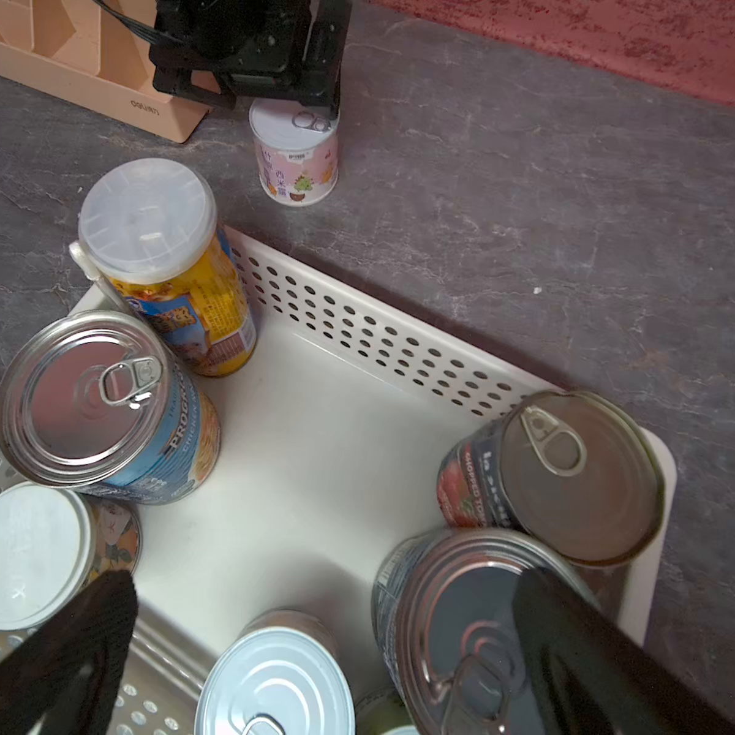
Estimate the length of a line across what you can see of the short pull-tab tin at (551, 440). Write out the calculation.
Physical size ≈ 2.2 cm
Edges: (534, 452), (571, 427)
Size in the image = √((571 − 534)² + (452 − 427)²) = 45 px
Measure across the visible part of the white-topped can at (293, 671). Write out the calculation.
Physical size ≈ 6.3 cm
Edges: (211, 671), (341, 671)
Size in the image = 341 − 211 = 130 px
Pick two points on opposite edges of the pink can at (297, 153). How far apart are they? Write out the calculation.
Physical size ≈ 7.0 cm
Edges: (256, 151), (337, 155)
Size in the image = √((337 − 256)² + (155 − 151)²) = 81 px
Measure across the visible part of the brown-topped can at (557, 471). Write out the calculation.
Physical size ≈ 6.9 cm
Edges: (538, 538), (582, 392)
Size in the image = √((582 − 538)² + (538 − 392)²) = 152 px
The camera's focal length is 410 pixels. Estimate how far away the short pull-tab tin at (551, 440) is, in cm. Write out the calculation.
Distance = focal length × physical size / size in the image = 410 × 2.2 / 45 = 20.0 cm
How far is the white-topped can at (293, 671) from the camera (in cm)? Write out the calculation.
Distance = focal length × physical size / size in the image = 410 × 6.3 / 130 = 19.9 cm
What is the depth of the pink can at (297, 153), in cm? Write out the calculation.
Distance = focal length × physical size / size in the image = 410 × 7.0 / 81 = 35.4 cm
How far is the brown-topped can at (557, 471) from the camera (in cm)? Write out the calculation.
Distance = focal length × physical size / size in the image = 410 × 6.9 / 152 = 18.6 cm
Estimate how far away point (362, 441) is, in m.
0.301
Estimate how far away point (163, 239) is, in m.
0.194
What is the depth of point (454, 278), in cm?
35.3
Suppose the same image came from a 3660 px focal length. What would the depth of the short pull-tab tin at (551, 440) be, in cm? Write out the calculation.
Distance = focal length × physical size / size in the image = 3660 × 2.2 / 45 = 178.9 cm
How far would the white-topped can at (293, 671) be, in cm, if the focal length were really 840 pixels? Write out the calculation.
Distance = focal length × physical size / size in the image = 840 × 6.3 / 130 = 40.7 cm
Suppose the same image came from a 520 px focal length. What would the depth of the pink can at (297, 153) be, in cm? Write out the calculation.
Distance = focal length × physical size / size in the image = 520 × 7.0 / 81 = 44.9 cm
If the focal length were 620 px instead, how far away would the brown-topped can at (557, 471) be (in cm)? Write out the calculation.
Distance = focal length × physical size / size in the image = 620 × 6.9 / 152 = 28.1 cm
